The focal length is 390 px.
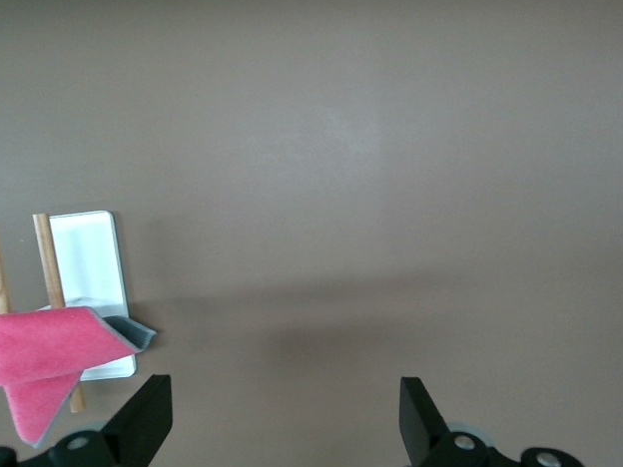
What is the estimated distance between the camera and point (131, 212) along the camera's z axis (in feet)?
1.769

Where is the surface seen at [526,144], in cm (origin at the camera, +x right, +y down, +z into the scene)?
(28.2, -11.7, 50.4)

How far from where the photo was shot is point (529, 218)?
0.514 m

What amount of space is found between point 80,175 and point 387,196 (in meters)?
0.426

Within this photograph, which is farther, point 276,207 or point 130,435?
point 276,207

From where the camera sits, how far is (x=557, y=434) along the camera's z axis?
54.6cm

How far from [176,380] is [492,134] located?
0.560 meters

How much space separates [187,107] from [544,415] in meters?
0.659

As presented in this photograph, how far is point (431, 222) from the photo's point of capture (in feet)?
1.711

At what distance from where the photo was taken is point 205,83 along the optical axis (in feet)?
1.690

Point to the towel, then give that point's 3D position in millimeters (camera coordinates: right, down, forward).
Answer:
(46, 358), at (-298, 141, 431)

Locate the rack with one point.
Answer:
(85,268)

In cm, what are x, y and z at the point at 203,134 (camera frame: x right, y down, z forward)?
(-14.6, -13.4, 52.3)

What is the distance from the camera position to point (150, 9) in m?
0.508

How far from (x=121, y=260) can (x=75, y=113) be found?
0.211m

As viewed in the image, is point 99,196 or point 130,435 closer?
point 130,435

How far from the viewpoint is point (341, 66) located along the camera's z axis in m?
0.505

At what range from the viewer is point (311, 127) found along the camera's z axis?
0.515 m

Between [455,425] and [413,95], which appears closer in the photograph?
[413,95]
